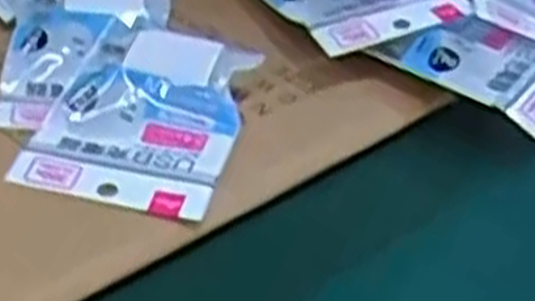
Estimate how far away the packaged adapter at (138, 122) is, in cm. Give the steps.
Edges: (7, 181), (224, 46)
Actual size ≈ 12.8 cm
Size in the image = √((224 − 7)² + (181 − 46)²) = 256 px
Focal length ≈ 1010 px
Distance = focal length × actual size / size in the image = 1010 × 12.8 / 256 = 50.5 cm
